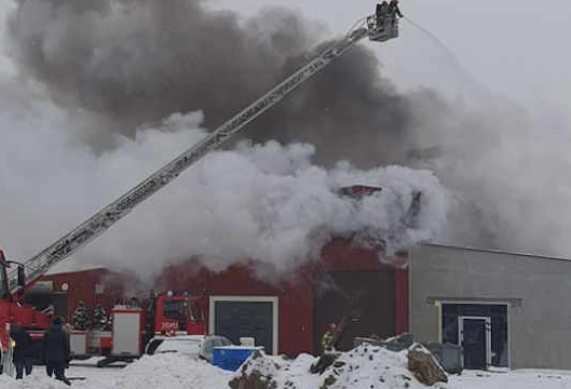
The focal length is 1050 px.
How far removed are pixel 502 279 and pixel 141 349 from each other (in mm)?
12722

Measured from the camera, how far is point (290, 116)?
45.3 meters

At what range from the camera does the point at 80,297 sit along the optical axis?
125 ft

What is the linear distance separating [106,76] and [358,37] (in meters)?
13.5

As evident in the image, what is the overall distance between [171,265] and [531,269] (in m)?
12.4

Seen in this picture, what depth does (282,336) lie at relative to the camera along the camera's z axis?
1480 inches

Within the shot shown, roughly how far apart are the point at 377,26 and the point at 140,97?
1350cm

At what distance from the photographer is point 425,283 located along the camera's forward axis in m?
37.1

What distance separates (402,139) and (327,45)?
22.7 ft

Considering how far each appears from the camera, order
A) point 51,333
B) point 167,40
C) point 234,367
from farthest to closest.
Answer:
point 167,40, point 234,367, point 51,333

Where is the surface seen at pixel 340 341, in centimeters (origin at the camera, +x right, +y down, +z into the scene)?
(188, 510, 3730)

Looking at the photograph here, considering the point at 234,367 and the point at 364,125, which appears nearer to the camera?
the point at 234,367

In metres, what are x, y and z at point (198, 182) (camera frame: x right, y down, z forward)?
(-3.06, -0.43, 36.88)

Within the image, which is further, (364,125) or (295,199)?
(364,125)

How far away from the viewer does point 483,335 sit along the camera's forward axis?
36909 mm

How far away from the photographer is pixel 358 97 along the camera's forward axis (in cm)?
4585

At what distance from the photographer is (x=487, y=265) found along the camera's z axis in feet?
122

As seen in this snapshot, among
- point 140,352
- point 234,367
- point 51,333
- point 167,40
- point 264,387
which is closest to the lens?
point 264,387

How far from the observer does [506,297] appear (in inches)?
1450

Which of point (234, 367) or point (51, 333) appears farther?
point (234, 367)

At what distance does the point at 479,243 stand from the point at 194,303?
57.0 ft

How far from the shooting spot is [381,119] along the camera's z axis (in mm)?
46440

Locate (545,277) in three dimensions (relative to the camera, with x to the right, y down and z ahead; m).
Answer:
(8.74, 2.76, 36.76)
